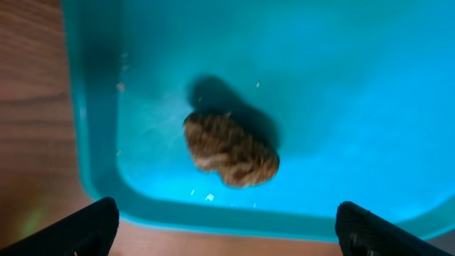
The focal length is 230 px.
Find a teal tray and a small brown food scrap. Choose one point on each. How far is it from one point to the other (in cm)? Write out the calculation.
Teal tray: at (330, 70), depth ≈ 11.9 cm
Small brown food scrap: at (228, 152), depth ≈ 11.0 cm
Difference in the image plane ≈ 6.7 cm
Depth difference = 11.9 - 11.0 = 0.9 cm
Total distance = sqrt(difference in the image plane^2 + depth difference^2) = sqrt(6.7^2 + 0.9^2) = 6.8 cm
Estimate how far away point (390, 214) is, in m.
0.210
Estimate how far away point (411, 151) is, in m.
0.161
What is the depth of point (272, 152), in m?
0.130
